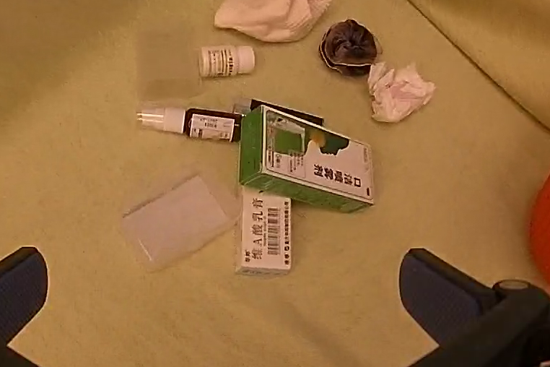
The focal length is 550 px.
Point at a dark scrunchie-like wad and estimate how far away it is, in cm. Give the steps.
Pixel: (349, 45)
Opposite edges: (324, 32), (373, 64)
Span in pixels = sqrt((373 - 324)**2 + (64 - 32)**2) = 59 px
Actual span ~ 5.3 cm
Depth = focal length * actual span / span in pixels = 550 * 5.3 / 59 = 49.4 cm
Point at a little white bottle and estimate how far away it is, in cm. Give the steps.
Pixel: (226, 59)
Opposite edges: (197, 63), (255, 60)
Span in pixels = sqrt((255 - 197)**2 + (63 - 60)**2) = 58 px
Actual span ~ 5.0 cm
Depth = focal length * actual span / span in pixels = 550 * 5.0 / 58 = 47.4 cm
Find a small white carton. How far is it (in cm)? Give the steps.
Pixel: (265, 241)
Opposite edges: (263, 273), (264, 193)
Span in pixels = sqrt((264 - 263)**2 + (273 - 193)**2) = 80 px
Actual span ~ 6.1 cm
Depth = focal length * actual span / span in pixels = 550 * 6.1 / 80 = 41.9 cm
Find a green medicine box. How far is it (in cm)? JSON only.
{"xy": [302, 170], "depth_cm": 39.5}
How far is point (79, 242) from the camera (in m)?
0.402
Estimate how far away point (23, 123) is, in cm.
43.7
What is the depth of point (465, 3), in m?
0.525
